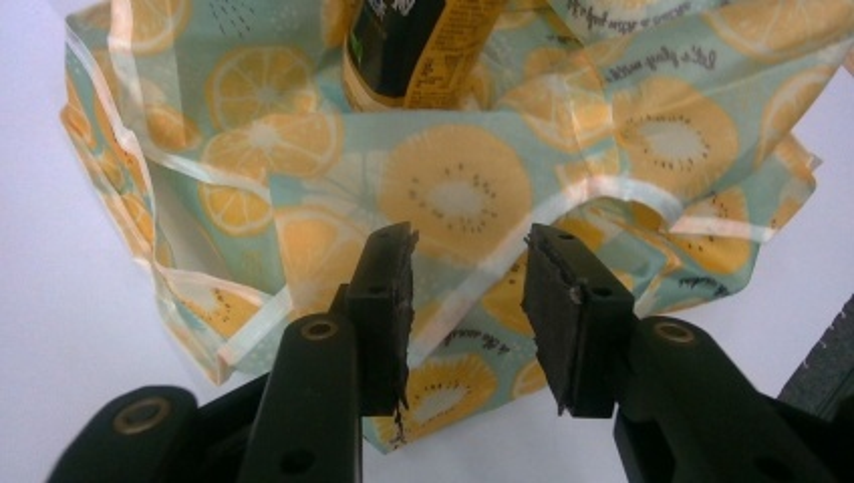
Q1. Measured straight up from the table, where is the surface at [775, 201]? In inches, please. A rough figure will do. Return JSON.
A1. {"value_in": 2}

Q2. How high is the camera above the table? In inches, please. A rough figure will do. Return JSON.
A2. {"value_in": 8}

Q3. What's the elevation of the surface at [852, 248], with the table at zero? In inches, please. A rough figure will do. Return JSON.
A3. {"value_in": 0}

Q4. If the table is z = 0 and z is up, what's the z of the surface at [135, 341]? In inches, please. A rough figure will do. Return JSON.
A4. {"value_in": 0}

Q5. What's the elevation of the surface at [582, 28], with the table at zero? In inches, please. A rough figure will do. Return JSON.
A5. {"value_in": 2}

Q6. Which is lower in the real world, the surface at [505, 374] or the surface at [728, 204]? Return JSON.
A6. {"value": "surface at [505, 374]"}

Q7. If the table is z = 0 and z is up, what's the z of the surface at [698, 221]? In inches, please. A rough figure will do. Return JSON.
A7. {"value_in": 2}

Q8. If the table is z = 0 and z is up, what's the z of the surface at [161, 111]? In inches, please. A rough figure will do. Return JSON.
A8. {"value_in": 1}

